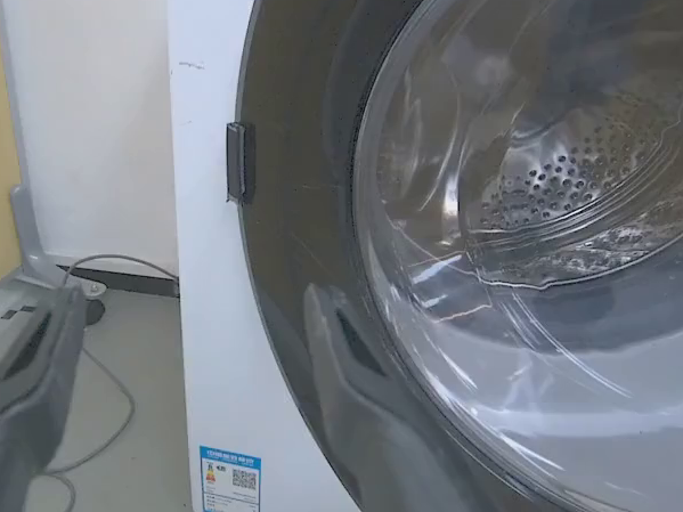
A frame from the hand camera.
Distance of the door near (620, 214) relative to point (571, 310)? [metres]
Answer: I'd say 0.085 m.
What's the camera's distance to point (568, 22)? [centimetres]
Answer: Looks like 42.1 cm.
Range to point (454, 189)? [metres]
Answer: I'd say 0.490 m.
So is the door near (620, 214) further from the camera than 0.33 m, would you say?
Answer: yes
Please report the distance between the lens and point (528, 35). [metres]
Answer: The camera is 0.426 m from point (528, 35).
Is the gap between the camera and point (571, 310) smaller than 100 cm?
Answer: yes
